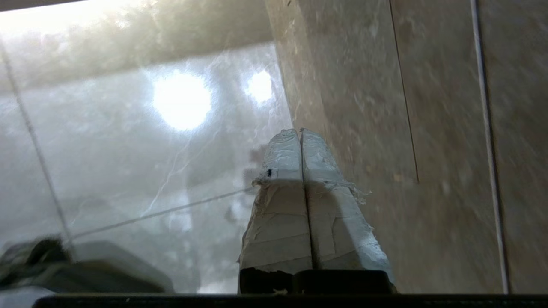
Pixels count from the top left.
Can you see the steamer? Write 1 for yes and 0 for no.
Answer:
0
Pixel x=359, y=97 and the pale floor tiles at x=150, y=150: distance? Reply in plain English.
Answer:
As the crow flies, pixel x=359, y=97 to the pale floor tiles at x=150, y=150 is 19.6 inches.
Locate the darker stone wall with one point.
Answer:
x=406, y=128
